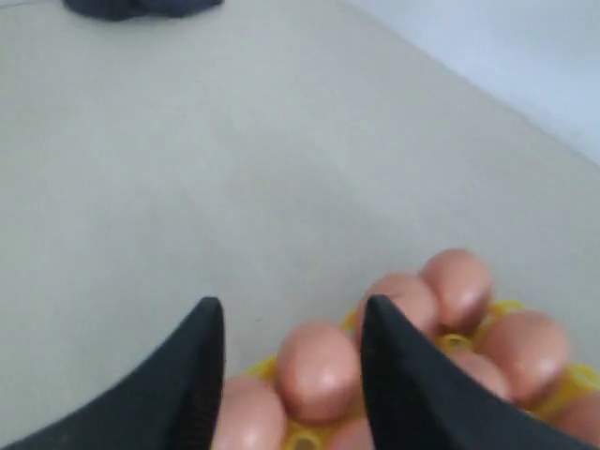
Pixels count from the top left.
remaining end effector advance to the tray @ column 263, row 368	90 mm
